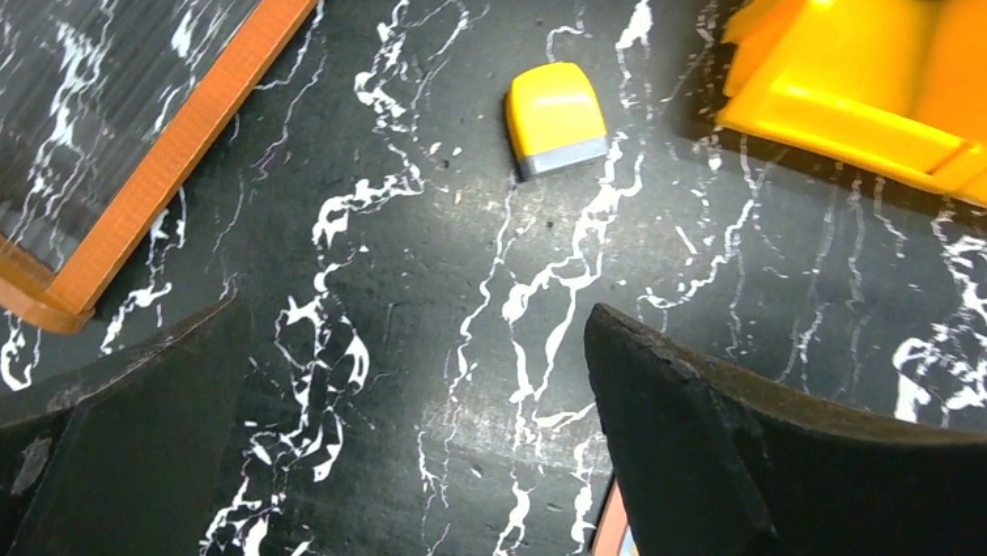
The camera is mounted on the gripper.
### What is the forward (approach-axis) distance from the jaw tips to the small yellow-and-white block seen at (x=556, y=119) (centimeters)? Number only.
14.5

### Tell me the sideways distance I'd have to cover to line up with the small yellow-and-white block seen at (x=556, y=119). Answer in centimeters. Number only. Count right as positive.
6.8

